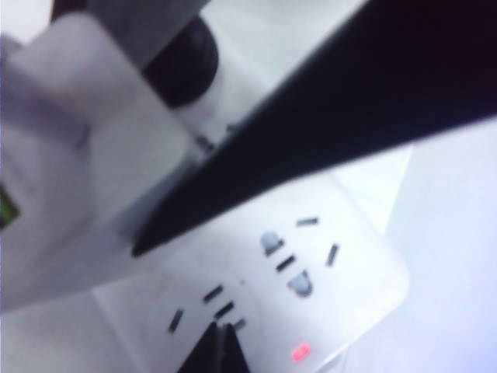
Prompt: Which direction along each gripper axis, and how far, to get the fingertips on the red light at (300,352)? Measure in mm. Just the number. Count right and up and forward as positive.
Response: +27, -46, +26

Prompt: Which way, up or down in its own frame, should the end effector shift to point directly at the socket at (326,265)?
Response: down

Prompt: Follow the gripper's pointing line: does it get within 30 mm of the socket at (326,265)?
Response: No

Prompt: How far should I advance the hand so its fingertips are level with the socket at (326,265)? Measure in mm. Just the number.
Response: 49

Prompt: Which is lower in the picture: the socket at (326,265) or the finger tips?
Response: The finger tips

